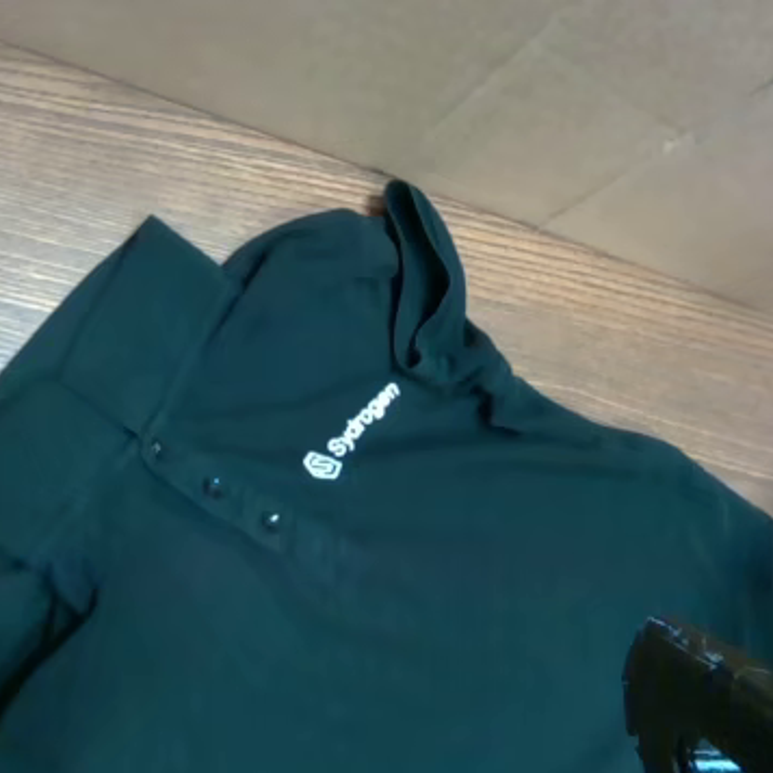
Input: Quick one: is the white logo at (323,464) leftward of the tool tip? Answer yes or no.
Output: No
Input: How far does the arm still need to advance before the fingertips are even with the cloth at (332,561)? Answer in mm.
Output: Roughly 260 millimetres.
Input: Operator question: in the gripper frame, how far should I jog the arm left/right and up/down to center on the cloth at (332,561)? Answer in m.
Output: It's 0.020 metres to the right and 0.202 metres down in the gripper's frame.
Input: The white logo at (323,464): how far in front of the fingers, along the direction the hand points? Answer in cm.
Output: 29.3 centimetres in the pointing direction.
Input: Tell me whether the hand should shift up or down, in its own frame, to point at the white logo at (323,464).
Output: Move the gripper down.
